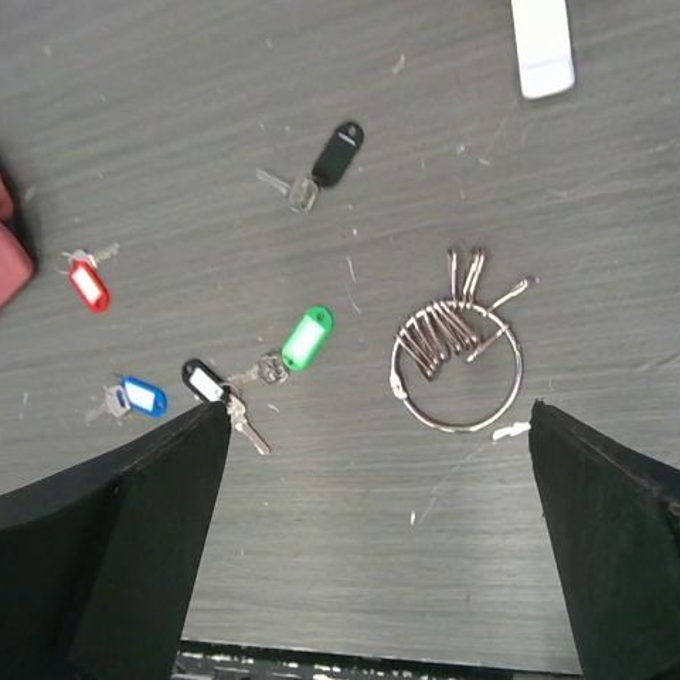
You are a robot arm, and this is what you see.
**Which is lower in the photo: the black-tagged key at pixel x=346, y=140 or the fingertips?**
The fingertips

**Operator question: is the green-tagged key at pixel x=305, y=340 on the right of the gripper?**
No

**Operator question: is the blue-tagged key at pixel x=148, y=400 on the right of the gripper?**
No

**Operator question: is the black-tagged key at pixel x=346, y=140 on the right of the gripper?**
No

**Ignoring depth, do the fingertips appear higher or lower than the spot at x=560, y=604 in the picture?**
Higher

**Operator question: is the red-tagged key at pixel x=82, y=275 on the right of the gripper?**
No

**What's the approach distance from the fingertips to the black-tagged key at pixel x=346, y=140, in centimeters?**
26.3 centimeters

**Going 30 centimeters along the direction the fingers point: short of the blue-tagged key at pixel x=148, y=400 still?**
No

